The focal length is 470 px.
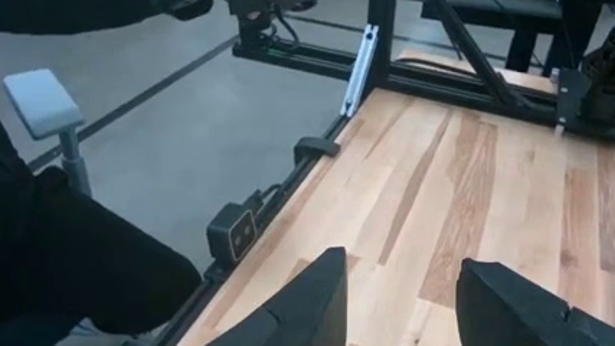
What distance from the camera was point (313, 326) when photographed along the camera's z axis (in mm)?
67

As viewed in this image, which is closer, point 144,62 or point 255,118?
point 255,118

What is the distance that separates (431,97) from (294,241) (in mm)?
393

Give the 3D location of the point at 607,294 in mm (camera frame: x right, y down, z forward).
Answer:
(313, 127, 453)

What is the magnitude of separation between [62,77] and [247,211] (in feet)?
8.632

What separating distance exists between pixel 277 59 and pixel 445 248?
0.523 meters

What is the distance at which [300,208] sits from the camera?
56.8 centimetres

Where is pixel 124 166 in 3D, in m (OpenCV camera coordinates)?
(-0.767, -0.026, 2.069)

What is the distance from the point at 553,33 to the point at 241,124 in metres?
1.587

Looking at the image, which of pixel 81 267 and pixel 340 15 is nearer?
pixel 81 267

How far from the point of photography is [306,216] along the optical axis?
55.6 centimetres

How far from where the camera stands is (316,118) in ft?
7.761

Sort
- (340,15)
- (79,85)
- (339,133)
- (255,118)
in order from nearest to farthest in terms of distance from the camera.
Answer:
1. (339,133)
2. (255,118)
3. (79,85)
4. (340,15)

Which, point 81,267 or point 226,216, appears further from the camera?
point 81,267

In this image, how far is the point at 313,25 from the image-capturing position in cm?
342.6

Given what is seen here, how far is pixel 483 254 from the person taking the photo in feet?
1.646

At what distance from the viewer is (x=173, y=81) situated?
2.686 metres

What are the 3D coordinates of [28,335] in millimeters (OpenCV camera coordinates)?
(-497, 291, 880)

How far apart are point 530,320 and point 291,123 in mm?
2283

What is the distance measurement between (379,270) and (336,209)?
0.341 ft

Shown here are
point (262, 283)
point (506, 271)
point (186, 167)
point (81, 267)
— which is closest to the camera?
point (506, 271)

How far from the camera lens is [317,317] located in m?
0.070

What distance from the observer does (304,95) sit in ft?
8.364
